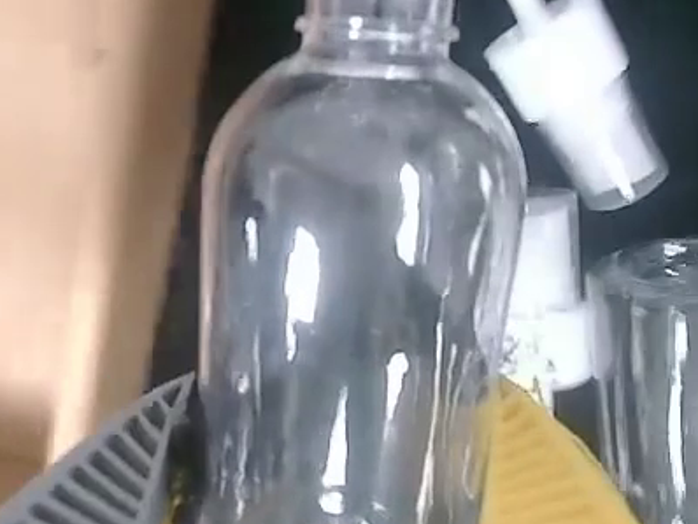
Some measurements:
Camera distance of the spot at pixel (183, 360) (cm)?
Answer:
21 cm.
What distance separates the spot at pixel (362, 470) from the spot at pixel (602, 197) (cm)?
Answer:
9 cm.
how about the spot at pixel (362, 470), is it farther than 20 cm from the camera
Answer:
No.
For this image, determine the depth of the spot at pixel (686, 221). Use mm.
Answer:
185 mm.
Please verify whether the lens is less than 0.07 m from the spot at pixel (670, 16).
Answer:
No.
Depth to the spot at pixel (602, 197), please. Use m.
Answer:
0.18 m.
